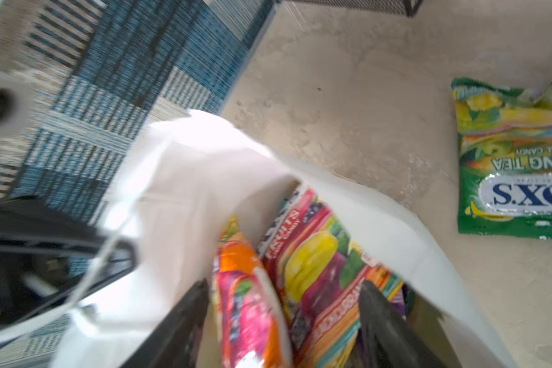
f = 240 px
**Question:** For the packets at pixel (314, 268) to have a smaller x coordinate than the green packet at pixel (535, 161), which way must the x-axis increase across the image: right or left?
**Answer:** Right

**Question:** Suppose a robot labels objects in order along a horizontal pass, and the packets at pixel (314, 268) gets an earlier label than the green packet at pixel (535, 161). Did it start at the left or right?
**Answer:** Left

